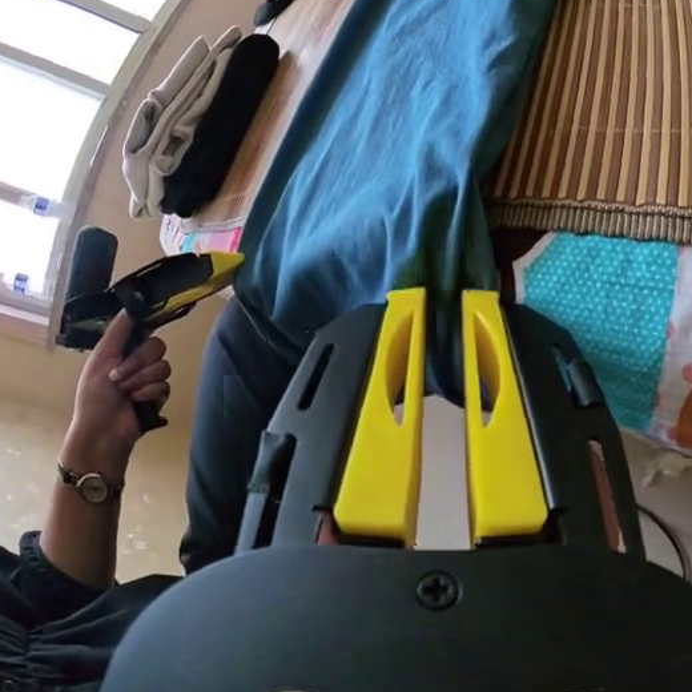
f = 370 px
Comparing the spot at pixel (282,466) and the spot at pixel (670,367), the smaller distance from the camera belongs to the spot at pixel (282,466).
Between the spot at pixel (438,220) and the spot at pixel (531,377), the one lying at greater depth is the spot at pixel (438,220).
The camera is separated from the spot at pixel (176,163) by fifty-one centimetres.
